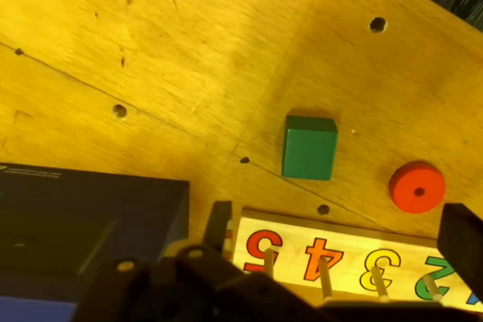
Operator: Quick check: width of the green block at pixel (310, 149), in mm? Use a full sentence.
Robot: Side to side, the width of the green block at pixel (310, 149) is about 32mm.
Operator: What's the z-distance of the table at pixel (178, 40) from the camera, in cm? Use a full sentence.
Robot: Relative to the camera, the table at pixel (178, 40) sits at a depth of 24.0cm.
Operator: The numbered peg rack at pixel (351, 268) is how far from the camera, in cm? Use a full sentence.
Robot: Along the camera's viewing axis, the numbered peg rack at pixel (351, 268) is 29.5cm out.
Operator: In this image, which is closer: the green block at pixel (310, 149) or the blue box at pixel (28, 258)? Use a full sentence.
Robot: Between the green block at pixel (310, 149) and the blue box at pixel (28, 258), the lens is nearest to the blue box.
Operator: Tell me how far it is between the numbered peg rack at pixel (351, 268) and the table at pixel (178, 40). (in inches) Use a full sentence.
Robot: Taking depth into account, the numbered peg rack at pixel (351, 268) and the table at pixel (178, 40) are 8.0in apart.
